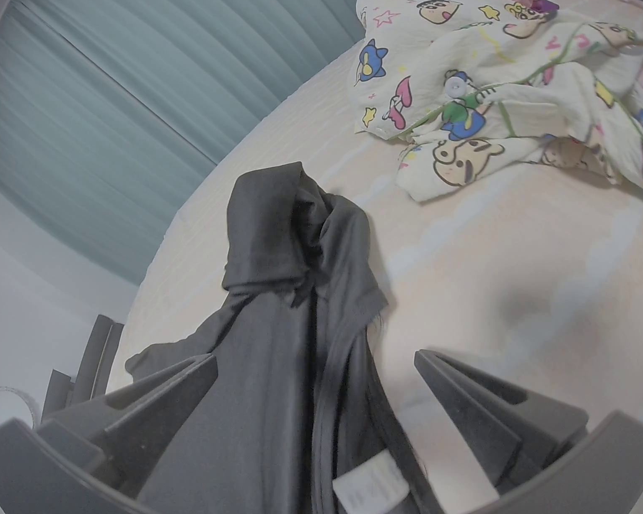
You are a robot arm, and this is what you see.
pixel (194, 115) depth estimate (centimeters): 106
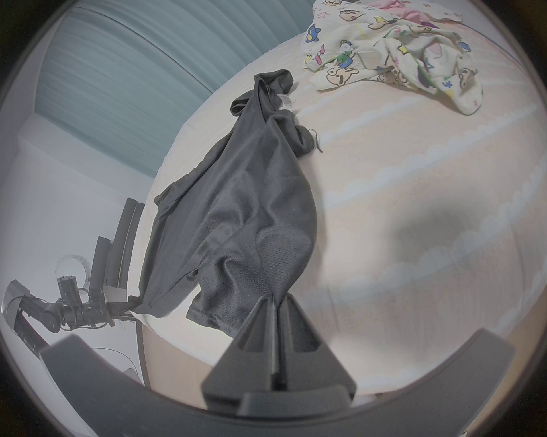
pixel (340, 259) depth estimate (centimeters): 10
